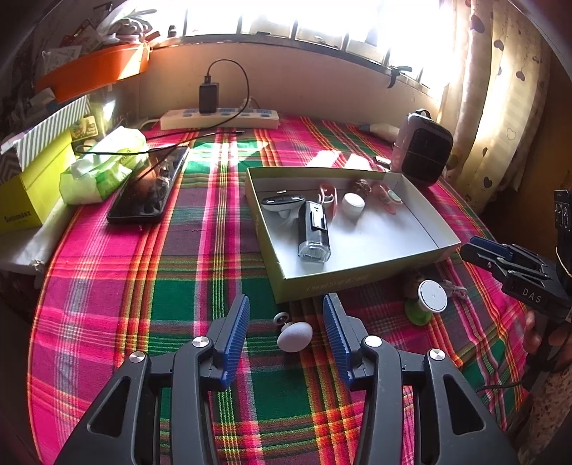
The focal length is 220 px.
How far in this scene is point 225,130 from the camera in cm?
38.9

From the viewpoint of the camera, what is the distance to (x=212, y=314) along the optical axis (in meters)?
0.156

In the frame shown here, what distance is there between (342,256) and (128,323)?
0.668 ft

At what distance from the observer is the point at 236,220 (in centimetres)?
22.2

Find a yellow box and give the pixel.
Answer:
[31, 192]

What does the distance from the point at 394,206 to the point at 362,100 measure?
0.433m

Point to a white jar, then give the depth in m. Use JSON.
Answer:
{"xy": [353, 205], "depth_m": 0.244}

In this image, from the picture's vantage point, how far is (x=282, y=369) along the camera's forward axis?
0.137 m

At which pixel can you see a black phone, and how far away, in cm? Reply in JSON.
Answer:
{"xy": [150, 186], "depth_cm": 22.7}

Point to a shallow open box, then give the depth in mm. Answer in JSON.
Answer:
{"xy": [361, 273], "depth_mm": 170}

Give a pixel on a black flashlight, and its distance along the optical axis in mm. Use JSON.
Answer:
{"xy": [313, 230], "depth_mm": 198}

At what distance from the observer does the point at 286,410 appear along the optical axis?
0.384 feet

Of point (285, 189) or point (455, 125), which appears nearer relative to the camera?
point (285, 189)

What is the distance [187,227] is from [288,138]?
11.36 inches

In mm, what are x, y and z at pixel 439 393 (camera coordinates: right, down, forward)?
(49, 48, 45)

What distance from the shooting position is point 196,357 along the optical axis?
0.068 m

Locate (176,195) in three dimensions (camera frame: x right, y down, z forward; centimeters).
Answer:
(-13.1, -5.7, 23.6)

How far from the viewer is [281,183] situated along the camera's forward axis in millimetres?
258

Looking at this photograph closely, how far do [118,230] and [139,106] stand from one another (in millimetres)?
453

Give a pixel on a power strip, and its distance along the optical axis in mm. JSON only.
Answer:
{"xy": [218, 120], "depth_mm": 384}

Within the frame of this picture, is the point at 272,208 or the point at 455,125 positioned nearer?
the point at 272,208

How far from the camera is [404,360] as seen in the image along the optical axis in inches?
2.68

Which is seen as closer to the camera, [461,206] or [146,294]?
[146,294]
